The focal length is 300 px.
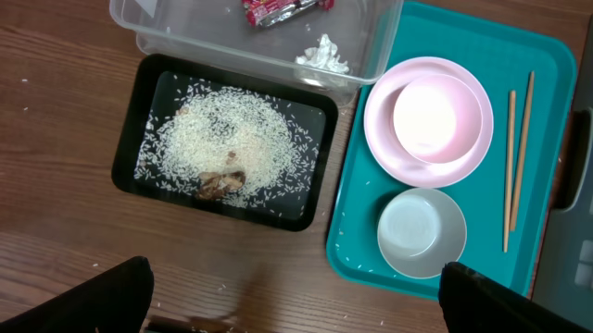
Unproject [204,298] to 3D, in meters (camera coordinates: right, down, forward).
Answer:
(-0.133, 0.187, 0.427)

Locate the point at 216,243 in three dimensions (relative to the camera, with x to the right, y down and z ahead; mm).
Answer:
(-116, 109, 429)

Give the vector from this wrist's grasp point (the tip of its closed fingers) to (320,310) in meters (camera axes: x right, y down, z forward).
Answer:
(0.034, 0.174, 0.340)

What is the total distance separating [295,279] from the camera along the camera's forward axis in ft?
1.42

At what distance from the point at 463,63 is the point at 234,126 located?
35.3 centimetres

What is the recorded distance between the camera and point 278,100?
1.424 ft

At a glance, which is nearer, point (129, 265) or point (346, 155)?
point (129, 265)

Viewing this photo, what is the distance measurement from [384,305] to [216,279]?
0.810 ft

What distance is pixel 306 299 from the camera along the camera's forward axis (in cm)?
43.4

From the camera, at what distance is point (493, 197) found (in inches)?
17.52

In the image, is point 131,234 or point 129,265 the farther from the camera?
point 131,234

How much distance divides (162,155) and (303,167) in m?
0.20

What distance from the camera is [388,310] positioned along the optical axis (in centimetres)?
43.9

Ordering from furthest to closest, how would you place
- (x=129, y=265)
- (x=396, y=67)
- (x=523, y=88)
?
(x=523, y=88), (x=396, y=67), (x=129, y=265)

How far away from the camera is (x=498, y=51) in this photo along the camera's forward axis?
449 millimetres

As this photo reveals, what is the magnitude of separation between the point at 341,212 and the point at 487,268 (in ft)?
0.78

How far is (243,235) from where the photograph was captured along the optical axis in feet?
1.42

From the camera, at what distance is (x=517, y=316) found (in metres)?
0.06

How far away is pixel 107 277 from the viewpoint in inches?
2.96

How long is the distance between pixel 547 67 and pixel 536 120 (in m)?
0.08

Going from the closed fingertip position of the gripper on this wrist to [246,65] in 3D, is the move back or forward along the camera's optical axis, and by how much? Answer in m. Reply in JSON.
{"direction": "forward", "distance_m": 0.278}

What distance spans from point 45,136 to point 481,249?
2.132ft

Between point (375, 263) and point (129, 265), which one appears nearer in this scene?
point (129, 265)

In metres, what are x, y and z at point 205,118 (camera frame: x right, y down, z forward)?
(-0.131, -0.069, 0.428)

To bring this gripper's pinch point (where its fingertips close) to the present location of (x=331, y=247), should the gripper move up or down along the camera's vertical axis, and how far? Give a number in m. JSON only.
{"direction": "down", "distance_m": 0.080}

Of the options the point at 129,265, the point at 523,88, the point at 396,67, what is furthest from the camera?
the point at 523,88

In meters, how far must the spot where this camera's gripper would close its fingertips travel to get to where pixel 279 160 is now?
0.34
